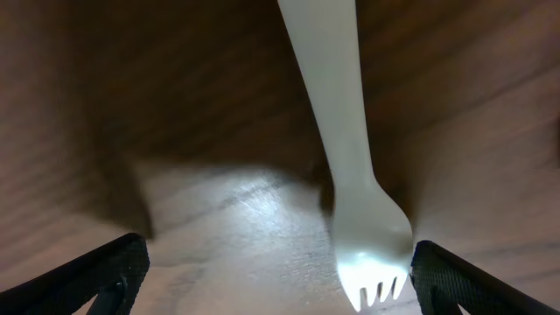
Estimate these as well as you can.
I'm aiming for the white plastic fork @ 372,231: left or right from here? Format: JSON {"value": "right"}
